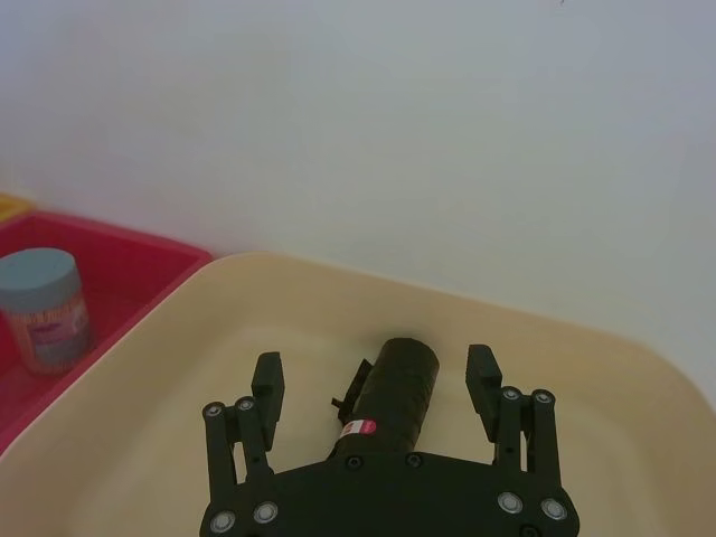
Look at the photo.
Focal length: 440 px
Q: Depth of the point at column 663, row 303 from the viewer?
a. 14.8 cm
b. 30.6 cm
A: b.
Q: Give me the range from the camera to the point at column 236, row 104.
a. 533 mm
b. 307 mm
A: b.
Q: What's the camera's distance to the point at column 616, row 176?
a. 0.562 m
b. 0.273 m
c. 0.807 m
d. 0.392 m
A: b.
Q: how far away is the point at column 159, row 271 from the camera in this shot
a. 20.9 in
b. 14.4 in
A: b.
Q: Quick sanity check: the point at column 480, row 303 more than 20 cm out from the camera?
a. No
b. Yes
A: b.
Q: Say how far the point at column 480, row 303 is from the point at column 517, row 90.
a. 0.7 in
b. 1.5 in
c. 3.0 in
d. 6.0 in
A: d.
